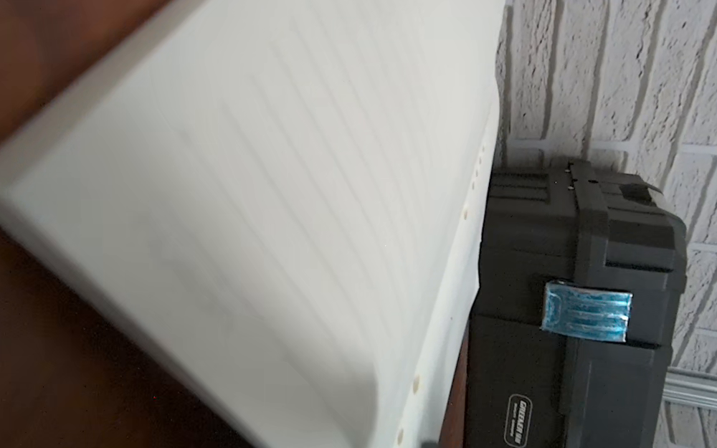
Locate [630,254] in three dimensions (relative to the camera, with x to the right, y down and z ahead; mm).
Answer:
(229, 24, 404)

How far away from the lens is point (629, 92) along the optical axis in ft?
1.646

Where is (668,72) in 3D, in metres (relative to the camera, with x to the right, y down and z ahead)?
(0.317, -0.146, 0.477)

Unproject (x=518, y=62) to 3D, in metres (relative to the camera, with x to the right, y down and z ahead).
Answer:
(0.174, -0.165, 0.511)

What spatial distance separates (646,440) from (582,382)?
0.085 meters

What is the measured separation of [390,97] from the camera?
11.0 centimetres

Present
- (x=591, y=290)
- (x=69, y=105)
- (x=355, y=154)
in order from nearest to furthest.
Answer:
(x=69, y=105) < (x=355, y=154) < (x=591, y=290)

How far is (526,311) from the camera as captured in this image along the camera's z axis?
0.449 m

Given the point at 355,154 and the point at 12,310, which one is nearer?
the point at 12,310

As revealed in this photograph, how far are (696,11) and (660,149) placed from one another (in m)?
0.152

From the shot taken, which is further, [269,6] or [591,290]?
[591,290]

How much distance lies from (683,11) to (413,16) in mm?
447

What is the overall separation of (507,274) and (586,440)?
16.9 centimetres

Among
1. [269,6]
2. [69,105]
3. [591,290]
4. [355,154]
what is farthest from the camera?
[591,290]

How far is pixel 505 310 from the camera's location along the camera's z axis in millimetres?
458

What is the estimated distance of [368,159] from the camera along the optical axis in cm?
10.0

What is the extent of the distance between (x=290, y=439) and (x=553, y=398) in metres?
0.442

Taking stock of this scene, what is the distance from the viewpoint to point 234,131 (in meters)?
0.065

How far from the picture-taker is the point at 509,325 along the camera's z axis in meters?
0.460

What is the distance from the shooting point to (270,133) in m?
0.071

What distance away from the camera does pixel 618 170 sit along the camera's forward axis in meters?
0.569

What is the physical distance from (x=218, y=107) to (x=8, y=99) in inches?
0.87

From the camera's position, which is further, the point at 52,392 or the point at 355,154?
the point at 355,154
